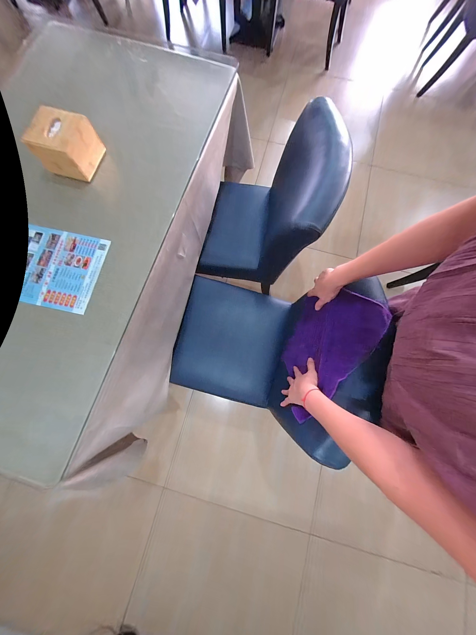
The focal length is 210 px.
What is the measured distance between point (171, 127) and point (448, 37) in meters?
2.28

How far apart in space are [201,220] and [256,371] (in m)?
0.61

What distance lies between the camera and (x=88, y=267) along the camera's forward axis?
52.9cm

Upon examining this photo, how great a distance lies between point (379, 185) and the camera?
60.43 inches

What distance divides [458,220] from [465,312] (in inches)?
7.48

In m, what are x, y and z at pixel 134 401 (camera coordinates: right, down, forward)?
(-0.312, 0.252, 0.621)

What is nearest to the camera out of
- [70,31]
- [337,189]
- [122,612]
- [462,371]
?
[462,371]

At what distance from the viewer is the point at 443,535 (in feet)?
0.68

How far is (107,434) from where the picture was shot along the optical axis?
53.7cm

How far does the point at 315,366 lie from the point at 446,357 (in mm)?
355

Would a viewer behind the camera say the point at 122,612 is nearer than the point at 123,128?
No

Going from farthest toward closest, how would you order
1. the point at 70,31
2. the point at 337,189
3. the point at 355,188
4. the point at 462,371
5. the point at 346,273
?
the point at 355,188, the point at 70,31, the point at 337,189, the point at 346,273, the point at 462,371

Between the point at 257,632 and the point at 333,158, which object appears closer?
the point at 333,158

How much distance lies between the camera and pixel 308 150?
0.62 metres

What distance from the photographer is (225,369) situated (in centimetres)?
84.1

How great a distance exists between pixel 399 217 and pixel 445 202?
1.124 feet

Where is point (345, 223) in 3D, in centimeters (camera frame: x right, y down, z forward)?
(87.1, -76.1, 166.5)

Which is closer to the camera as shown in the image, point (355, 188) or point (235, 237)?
point (235, 237)

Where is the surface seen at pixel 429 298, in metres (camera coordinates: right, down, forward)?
(0.239, -0.024, 0.257)

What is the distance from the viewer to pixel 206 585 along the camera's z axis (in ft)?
3.79

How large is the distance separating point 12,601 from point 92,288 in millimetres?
1593

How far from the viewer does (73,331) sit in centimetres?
49.2

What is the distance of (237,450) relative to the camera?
1.15 metres
